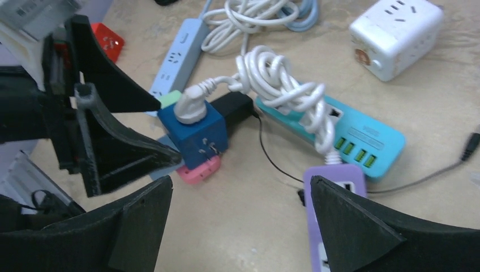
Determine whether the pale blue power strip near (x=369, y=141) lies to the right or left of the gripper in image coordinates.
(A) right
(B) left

A

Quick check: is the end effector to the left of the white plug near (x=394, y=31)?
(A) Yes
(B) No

A

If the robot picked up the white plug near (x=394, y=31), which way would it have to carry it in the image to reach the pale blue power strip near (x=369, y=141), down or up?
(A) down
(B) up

A

